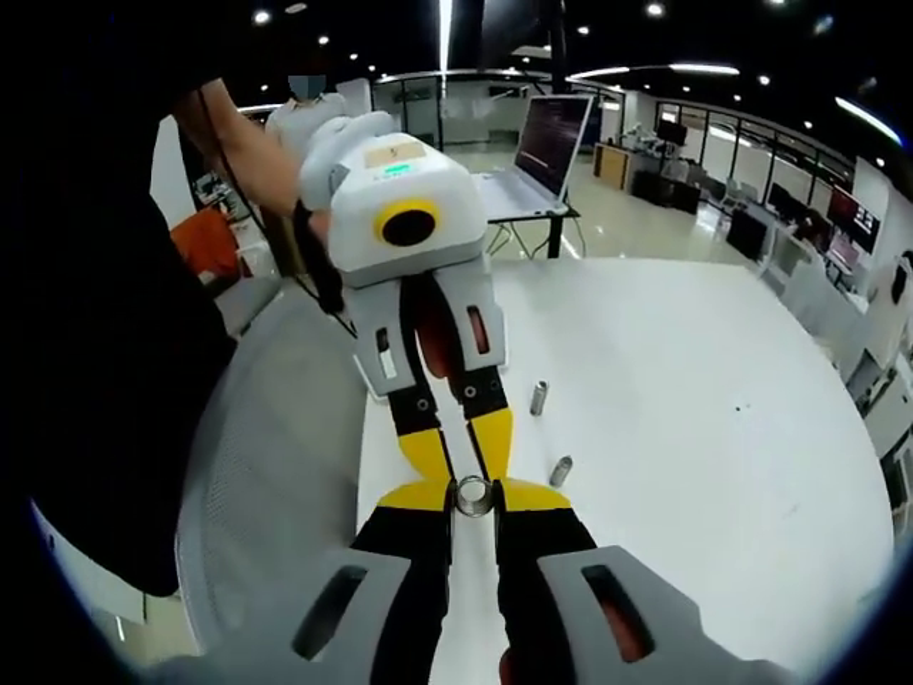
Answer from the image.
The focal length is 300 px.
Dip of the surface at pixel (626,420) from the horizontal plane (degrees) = 0
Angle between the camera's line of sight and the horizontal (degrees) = 43
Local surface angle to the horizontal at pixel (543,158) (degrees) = 78
